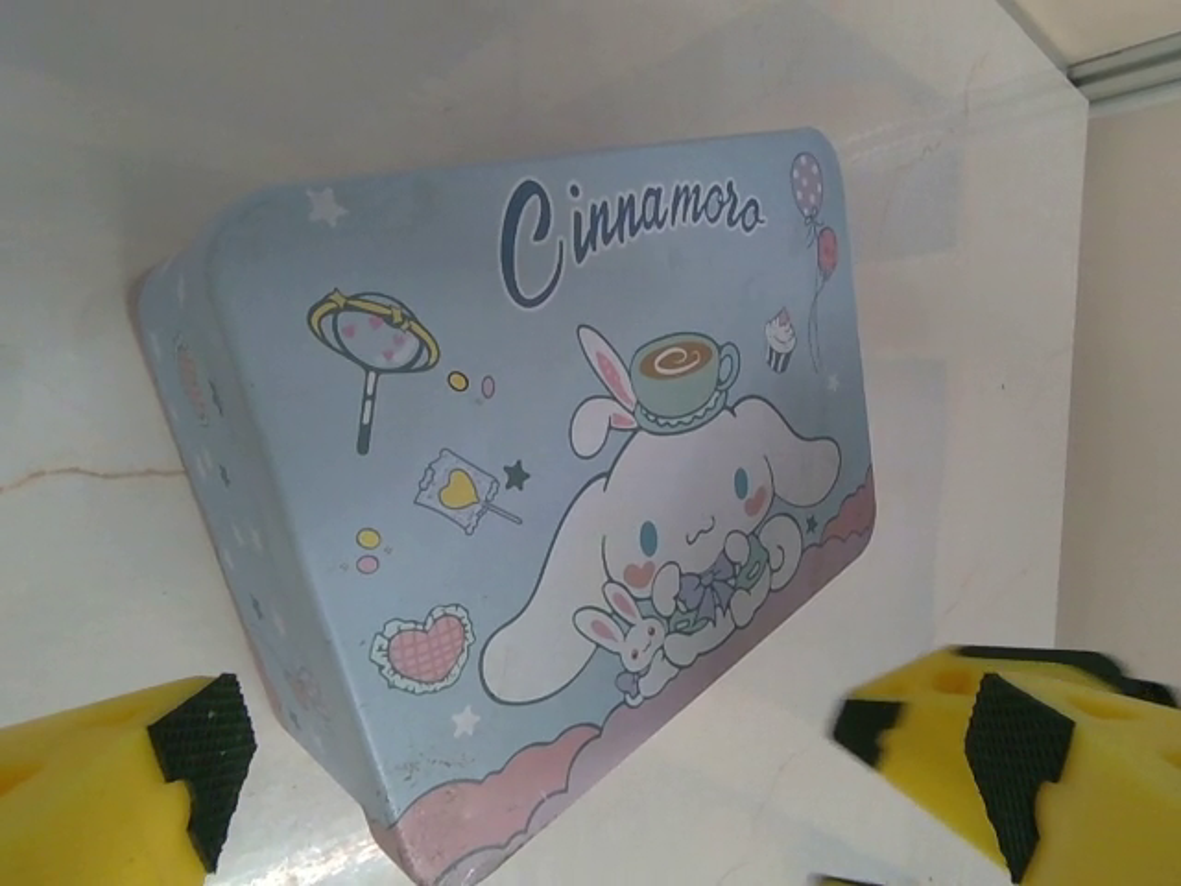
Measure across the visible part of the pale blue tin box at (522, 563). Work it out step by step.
Actual size ≈ 12.8 cm
Edges: (480, 166), (550, 818)
Size in the image = sqrt((550 - 480)^2 + (818 - 166)^2) = 656 px
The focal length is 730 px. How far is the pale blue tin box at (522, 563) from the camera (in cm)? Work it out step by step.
Depth = focal length * actual size / size in the image = 730 * 12.8 / 656 = 14.2 cm
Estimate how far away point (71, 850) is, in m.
0.065
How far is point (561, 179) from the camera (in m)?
0.140
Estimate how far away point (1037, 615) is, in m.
0.578
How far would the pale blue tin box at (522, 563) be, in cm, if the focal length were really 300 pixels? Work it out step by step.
Depth = focal length * actual size / size in the image = 300 * 12.8 / 656 = 5.9 cm
